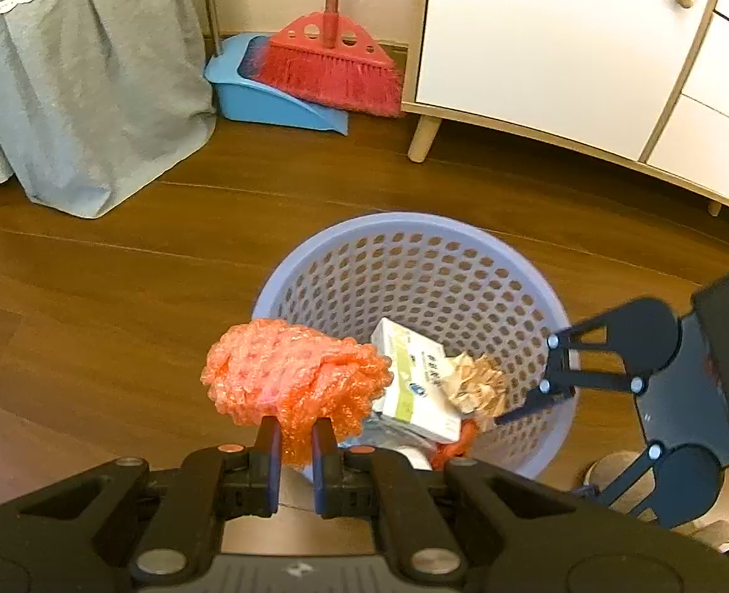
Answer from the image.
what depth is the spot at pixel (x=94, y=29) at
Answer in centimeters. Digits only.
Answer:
48.2
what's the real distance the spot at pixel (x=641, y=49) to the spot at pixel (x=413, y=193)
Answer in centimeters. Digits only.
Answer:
41.0
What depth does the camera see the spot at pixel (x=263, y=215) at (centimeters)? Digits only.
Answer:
64.7
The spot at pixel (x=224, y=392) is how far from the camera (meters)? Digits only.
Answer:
0.158
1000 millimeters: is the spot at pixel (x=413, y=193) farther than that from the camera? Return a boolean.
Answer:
false
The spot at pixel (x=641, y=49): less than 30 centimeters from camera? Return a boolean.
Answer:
false
